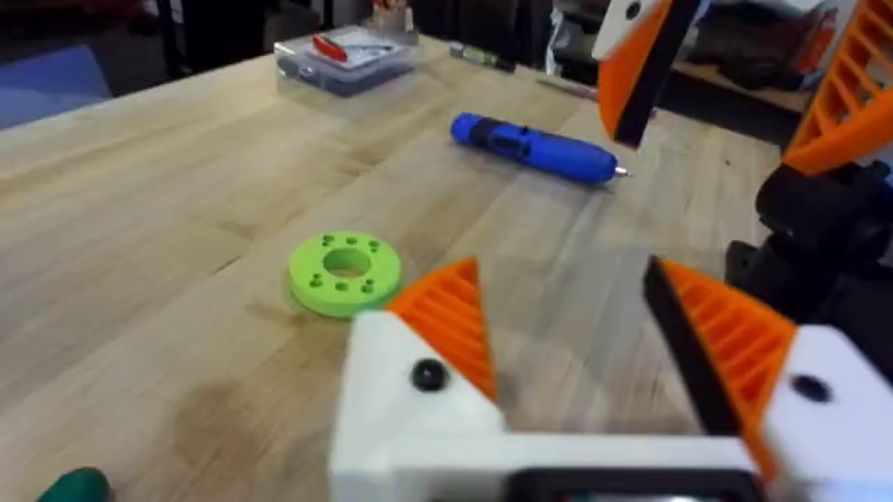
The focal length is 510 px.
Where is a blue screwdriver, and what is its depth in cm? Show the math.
Pixel: (533, 145)
Edge pixels: (452, 121), (624, 175)
Size in the image = √((624 - 452)² + (175 - 121)²) = 180 px
True size ≈ 22.9 cm
Depth = focal length · true size / size in the image = 510 · 22.9 / 180 = 64.9 cm
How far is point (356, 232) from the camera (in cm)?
47.0
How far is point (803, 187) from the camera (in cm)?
37.2
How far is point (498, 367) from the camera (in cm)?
36.9
